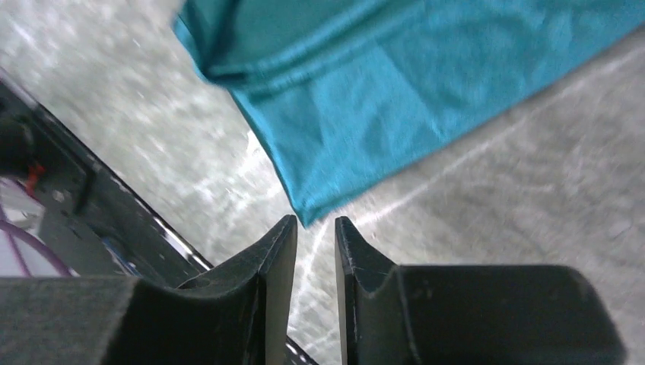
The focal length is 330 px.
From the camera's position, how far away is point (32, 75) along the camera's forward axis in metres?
0.349

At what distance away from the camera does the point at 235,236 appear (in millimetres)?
264

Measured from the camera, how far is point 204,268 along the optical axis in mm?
278

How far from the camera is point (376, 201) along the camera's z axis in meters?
0.217

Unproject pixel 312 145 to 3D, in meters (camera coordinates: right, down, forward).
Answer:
(-0.010, -0.024, 0.221)

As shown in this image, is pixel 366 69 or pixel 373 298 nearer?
pixel 373 298

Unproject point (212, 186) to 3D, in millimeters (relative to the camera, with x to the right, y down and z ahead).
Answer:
(-95, 5, 269)

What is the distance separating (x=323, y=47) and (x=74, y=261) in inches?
13.31

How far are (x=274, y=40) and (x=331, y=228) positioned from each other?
0.441 ft

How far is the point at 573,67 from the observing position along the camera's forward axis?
16.1 centimetres

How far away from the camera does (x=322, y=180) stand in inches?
8.55

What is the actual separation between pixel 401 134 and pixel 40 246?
0.406 metres

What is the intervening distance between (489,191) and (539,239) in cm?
3.7

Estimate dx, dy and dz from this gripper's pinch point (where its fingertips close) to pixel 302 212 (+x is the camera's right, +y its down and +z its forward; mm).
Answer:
(-12, 3, 78)

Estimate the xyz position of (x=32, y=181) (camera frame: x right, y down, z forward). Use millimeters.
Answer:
(-314, 0, 346)

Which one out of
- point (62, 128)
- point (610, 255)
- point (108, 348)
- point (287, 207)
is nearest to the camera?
point (108, 348)

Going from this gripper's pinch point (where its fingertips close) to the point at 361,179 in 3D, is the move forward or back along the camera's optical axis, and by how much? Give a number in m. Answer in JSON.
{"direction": "forward", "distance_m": 0.061}

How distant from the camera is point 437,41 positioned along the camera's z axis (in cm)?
19.1

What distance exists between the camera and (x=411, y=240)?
0.692ft

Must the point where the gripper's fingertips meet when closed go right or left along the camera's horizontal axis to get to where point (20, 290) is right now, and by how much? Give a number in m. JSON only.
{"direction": "left", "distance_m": 0.025}

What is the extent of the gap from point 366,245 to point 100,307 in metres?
0.079

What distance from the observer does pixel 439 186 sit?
0.202 m

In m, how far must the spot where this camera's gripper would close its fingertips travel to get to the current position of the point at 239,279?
0.074

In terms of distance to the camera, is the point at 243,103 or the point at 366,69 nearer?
the point at 366,69

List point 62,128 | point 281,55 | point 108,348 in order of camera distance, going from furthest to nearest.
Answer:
point 62,128
point 281,55
point 108,348

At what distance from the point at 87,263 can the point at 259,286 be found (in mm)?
354

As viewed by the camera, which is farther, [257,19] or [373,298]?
[257,19]
